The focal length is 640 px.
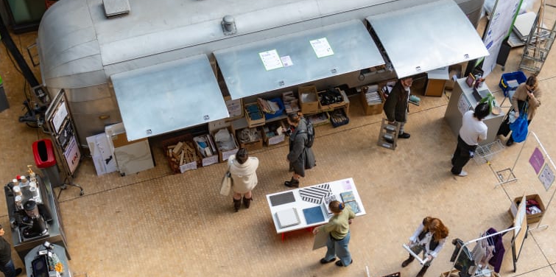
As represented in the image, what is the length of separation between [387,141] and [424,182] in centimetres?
103

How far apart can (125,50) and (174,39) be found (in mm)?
794

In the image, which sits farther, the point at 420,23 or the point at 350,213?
the point at 420,23

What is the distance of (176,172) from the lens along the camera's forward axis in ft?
37.2

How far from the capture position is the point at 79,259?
1019cm

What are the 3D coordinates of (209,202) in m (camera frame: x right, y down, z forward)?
(-1.18, 1.11, 10.99)

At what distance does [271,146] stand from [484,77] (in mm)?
4668

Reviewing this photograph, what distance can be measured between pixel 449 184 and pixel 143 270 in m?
5.44

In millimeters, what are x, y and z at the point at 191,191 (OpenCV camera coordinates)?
(-1497, 928, 11130)

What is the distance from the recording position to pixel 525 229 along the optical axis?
32.8ft

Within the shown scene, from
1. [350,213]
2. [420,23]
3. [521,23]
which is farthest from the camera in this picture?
[521,23]

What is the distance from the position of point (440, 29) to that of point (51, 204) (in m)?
7.09

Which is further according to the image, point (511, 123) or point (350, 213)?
point (511, 123)

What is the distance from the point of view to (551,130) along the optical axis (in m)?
12.1

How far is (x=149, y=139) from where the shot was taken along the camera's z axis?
1175 cm

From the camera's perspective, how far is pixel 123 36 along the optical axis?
33.6 ft

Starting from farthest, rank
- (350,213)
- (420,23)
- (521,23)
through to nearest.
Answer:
(521,23) > (420,23) > (350,213)

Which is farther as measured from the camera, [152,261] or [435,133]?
[435,133]

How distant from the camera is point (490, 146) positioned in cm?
1173

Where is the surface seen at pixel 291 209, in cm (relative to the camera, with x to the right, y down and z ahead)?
(22, 114, 1023)

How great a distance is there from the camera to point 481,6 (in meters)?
12.0

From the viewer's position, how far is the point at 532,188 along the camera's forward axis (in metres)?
11.2

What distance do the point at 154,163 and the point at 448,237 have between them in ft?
17.2
